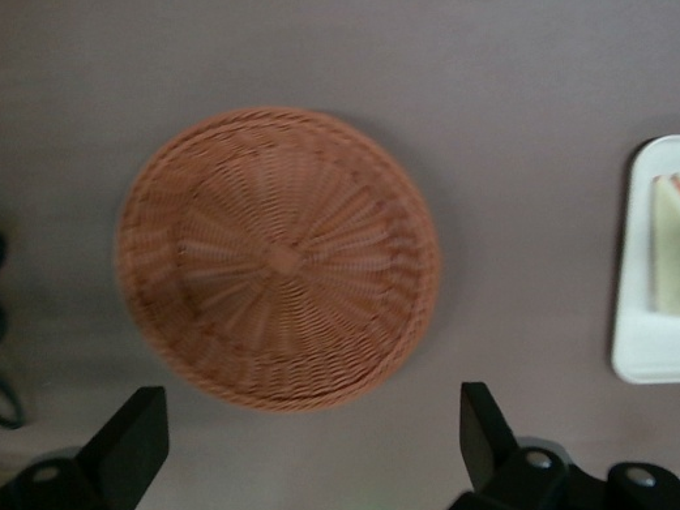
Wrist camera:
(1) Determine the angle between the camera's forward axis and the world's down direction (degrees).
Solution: 19 deg
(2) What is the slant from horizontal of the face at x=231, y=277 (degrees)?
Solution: 2 deg
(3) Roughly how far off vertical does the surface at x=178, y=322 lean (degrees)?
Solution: 29 deg
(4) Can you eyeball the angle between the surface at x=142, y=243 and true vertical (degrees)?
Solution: 37 deg
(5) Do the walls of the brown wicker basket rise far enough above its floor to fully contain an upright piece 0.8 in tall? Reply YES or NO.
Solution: YES
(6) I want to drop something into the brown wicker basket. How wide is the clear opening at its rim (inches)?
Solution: 10.8 in
